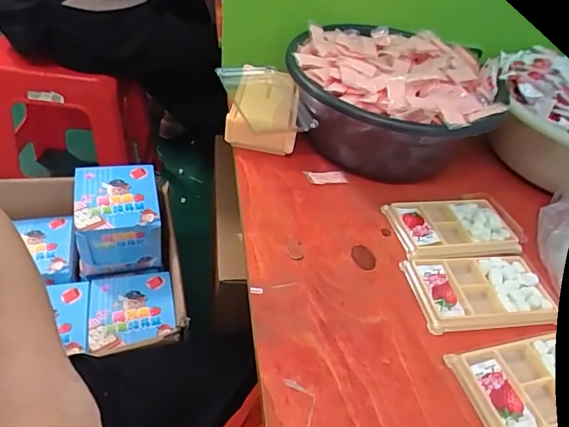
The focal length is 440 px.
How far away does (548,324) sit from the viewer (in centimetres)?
40.9

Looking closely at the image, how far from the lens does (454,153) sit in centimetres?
55.7

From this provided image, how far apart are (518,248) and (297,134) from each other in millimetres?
273

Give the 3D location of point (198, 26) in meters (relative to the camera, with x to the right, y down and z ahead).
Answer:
(-0.185, -0.399, 0.943)

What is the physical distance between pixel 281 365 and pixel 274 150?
27.2 cm

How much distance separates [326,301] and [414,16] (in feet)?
1.05

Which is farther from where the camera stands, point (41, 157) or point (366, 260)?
point (41, 157)

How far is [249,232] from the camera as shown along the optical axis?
437 mm

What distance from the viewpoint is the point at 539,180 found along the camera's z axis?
1.771 feet

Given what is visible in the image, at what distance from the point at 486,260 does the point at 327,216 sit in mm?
166

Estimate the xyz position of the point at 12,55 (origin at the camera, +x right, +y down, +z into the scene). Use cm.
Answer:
(-58.7, -34.2, 95.5)

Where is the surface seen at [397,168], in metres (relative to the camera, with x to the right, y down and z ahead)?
(0.126, -0.050, 0.491)

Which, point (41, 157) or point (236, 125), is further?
point (41, 157)

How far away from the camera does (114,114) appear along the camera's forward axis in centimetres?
104.8

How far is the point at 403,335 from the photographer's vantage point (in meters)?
0.38

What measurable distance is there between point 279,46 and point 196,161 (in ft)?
2.96

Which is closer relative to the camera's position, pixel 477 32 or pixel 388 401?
pixel 388 401

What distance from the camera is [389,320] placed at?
38.9cm

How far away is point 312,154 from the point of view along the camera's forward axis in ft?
1.77

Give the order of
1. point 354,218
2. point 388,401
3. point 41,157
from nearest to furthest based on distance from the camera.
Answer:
1. point 388,401
2. point 354,218
3. point 41,157

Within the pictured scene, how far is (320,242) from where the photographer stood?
445 millimetres

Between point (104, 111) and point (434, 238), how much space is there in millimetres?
838

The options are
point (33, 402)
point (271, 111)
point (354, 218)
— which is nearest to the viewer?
point (33, 402)
